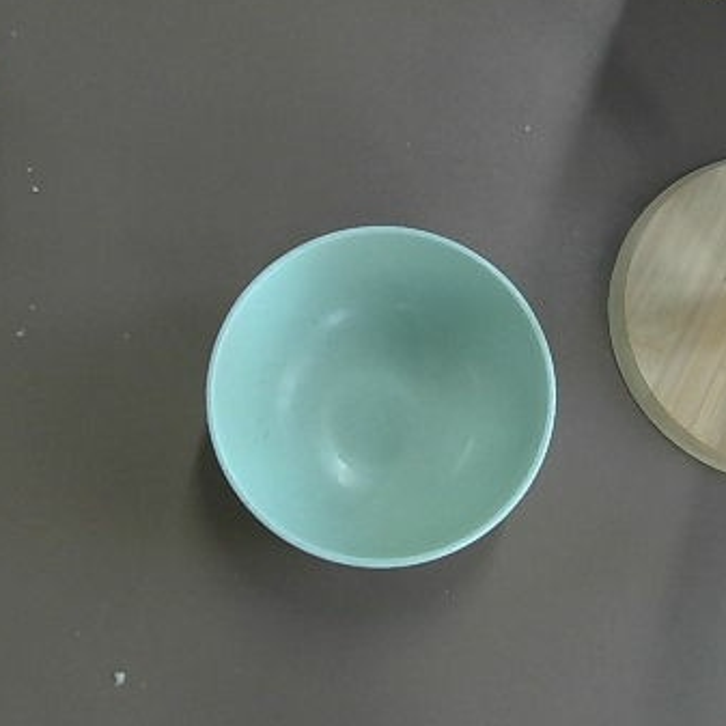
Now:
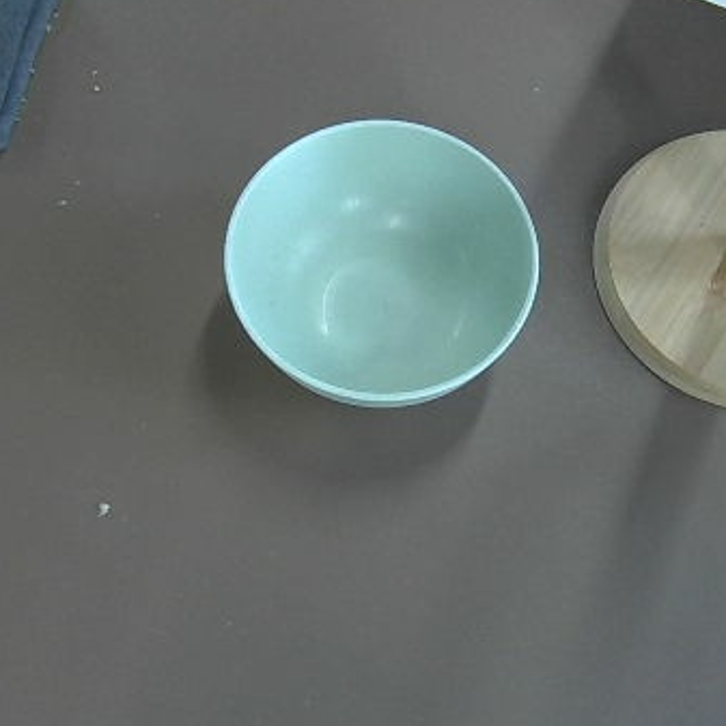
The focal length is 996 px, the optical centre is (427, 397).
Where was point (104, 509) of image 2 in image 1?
[120, 678]
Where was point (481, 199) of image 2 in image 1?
[482, 302]
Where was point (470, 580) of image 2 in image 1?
[512, 709]
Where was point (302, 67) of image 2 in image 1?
[262, 133]
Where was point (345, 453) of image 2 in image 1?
[365, 585]
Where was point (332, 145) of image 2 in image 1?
[314, 263]
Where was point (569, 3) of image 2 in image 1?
[555, 11]
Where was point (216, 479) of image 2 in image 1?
[233, 631]
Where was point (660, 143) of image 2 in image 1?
[672, 176]
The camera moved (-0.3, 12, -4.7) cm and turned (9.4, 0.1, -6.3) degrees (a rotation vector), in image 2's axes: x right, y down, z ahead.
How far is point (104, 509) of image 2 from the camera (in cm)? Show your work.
Same point in image 1: (120, 678)
Lens distortion: small
Without the rotation = (120, 678) rotated by (-9.4, -0.1, 6.3) degrees = (59, 826)
Parallax in y = 826 - 509 = 317 px
Pixels from centre = 826 - 397 = 429 px
Depth = (focal length * move down - pixels from centre * move ahead) / parallax = (996 * 12 - 429 * (-4.7)) / 317 = (11952 - (-2016.3)) / 317 = 13968.3 / 317 = 44.1 cm
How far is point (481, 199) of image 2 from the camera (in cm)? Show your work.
Same point in image 1: (482, 302)
Lens distortion: small
Without the rotation = (482, 302) rotated by (-9.4, -0.1, 6.3) degrees = (481, 472)
Parallax in y = 472 - 199 = 273 px
Pixels from centre = 472 - 397 = 75 px
Depth = (focal length * move down - pixels from centre * move ahead) / parallax = (996 * 12 - 75 * (-4.7)) / 273 = (11952 - (-352.5)) / 273 = 12304.5 / 273 = 45.1 cm
